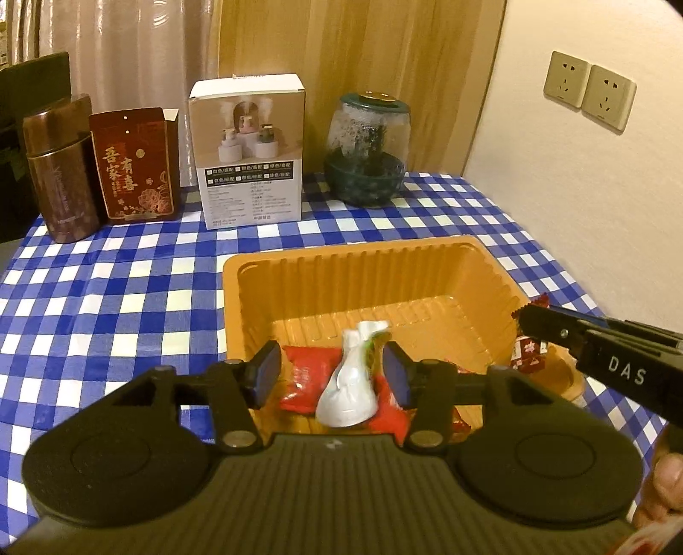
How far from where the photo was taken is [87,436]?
4.8 cm

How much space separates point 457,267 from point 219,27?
459 mm

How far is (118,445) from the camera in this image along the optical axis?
1.89 inches

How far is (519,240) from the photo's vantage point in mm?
477

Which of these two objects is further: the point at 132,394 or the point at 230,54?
the point at 230,54

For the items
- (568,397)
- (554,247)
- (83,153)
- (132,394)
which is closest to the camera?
(132,394)

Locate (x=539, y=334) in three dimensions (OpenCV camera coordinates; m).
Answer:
(0.116, 0.037, 0.150)

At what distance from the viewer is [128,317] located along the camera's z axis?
278 mm

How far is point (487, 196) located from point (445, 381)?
61.3 centimetres

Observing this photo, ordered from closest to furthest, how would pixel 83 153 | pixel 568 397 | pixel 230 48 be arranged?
pixel 568 397 → pixel 83 153 → pixel 230 48

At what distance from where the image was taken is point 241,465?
5.1 centimetres

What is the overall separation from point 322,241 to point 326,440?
0.356 meters

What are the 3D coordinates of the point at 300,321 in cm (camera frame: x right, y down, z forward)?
(-3.2, 5.1, 30.8)

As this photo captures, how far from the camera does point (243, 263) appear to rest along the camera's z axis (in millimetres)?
268

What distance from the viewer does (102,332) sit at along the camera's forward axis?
255 mm

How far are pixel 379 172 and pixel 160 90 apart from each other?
3.663 ft

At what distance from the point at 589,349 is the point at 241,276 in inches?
9.94

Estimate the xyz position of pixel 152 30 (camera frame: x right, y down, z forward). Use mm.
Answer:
(-697, -921, 814)

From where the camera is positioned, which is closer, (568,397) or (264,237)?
(568,397)

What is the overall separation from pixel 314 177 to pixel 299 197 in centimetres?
13.6

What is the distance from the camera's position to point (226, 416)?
0.068m

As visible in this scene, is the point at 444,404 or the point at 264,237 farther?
the point at 264,237

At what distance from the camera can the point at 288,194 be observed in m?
0.404
